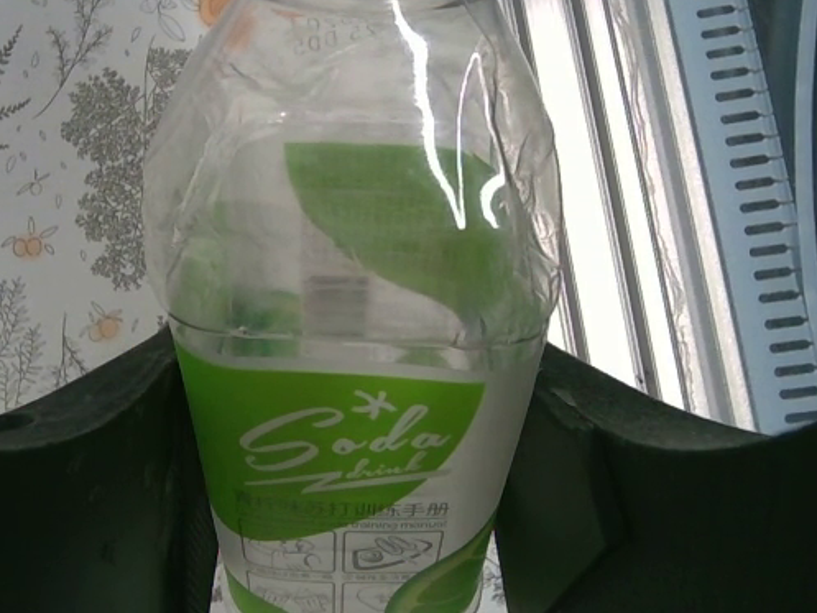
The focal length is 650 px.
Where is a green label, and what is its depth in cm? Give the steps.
Position in the image: (324, 444)
Edges: (198, 441), (446, 471)
Apparent size = √((446 - 198)² + (471 - 441)²) = 250 px
Actual size ≈ 3.6 cm
Depth = focal length × actual size / apparent size = 650 × 3.6 / 250 = 9.4 cm
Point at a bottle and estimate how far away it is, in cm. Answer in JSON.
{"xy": [352, 184], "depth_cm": 7.8}
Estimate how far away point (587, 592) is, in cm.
7.6
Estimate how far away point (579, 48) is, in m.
0.326
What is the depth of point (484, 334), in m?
0.081
